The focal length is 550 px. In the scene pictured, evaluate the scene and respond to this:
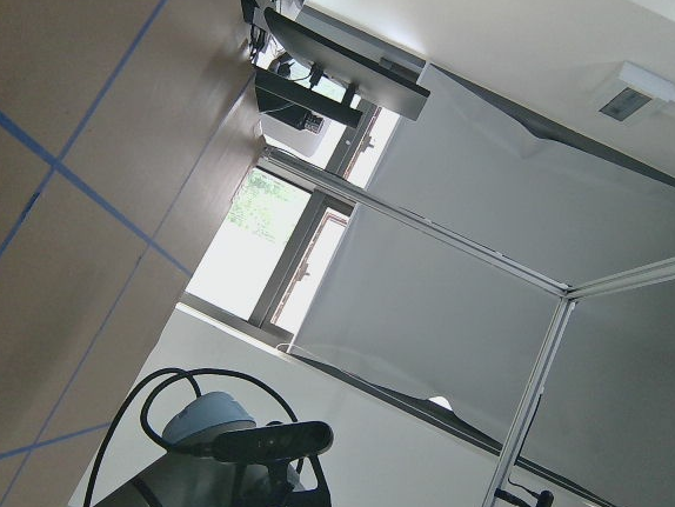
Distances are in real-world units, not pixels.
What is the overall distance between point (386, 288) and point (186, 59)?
201.2 centimetres

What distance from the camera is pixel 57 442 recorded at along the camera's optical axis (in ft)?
3.394

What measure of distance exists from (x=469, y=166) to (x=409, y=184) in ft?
1.108

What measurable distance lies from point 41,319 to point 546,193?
104.12 inches

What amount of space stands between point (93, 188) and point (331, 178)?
2.599 ft

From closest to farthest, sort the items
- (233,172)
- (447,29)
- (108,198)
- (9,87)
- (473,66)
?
(9,87) < (108,198) < (233,172) < (447,29) < (473,66)

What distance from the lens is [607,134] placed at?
9.355 ft

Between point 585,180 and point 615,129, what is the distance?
0.956 feet

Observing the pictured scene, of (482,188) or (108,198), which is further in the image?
(482,188)

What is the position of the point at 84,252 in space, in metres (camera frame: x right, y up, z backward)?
(-0.365, 0.002, -0.789)

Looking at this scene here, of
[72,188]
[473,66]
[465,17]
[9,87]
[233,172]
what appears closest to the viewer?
[9,87]

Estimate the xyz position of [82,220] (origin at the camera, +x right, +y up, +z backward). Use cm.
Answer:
(-34.5, 4.5, -74.2)

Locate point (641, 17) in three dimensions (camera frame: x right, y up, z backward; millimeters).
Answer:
(1130, 880, -2012)

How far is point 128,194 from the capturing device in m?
0.838

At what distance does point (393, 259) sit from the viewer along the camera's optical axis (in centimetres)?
273.7

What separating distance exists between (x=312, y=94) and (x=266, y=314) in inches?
71.20

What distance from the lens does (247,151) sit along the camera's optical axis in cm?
134.1

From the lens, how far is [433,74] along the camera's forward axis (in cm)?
296.4

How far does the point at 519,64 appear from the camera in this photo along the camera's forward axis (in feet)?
8.552

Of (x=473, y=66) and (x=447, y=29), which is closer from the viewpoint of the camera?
(x=447, y=29)

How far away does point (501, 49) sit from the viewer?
8.422 ft

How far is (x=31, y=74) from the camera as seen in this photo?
1.701ft

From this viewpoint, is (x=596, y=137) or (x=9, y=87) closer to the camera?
(x=9, y=87)
